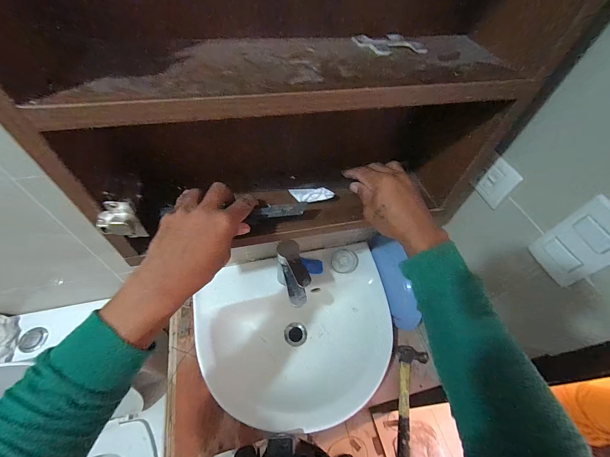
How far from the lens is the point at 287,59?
273 mm

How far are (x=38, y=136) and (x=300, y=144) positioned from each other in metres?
0.32

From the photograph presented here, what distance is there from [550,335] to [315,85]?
1.525ft

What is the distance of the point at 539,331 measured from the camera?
0.40m

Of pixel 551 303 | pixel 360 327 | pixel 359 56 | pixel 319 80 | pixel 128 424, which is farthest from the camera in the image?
pixel 128 424

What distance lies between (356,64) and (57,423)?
410 millimetres

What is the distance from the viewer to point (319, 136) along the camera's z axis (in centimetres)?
44.9

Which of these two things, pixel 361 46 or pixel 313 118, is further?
pixel 313 118

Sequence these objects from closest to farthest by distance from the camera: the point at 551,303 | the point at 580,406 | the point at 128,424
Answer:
the point at 551,303, the point at 128,424, the point at 580,406

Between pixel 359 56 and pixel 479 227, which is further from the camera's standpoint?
pixel 479 227

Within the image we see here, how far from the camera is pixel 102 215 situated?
0.936ft

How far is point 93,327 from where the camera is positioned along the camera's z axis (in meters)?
0.24

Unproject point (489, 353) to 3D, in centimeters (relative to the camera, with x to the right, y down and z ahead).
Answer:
(19.1, 12.9, 27.7)

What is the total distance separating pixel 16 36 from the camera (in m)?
0.18

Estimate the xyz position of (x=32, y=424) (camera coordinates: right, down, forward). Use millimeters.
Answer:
(-209, 150, 206)

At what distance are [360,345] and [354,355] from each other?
0.03 meters

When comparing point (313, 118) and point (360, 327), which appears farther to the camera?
point (360, 327)

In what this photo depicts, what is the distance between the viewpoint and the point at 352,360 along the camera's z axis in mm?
640

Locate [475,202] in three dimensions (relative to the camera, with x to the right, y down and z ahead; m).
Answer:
(0.304, -0.047, 0.479)

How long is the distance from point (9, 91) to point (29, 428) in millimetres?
248

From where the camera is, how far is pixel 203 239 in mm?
280

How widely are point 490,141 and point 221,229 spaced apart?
1.147 feet

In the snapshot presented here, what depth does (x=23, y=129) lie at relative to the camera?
0.20 metres
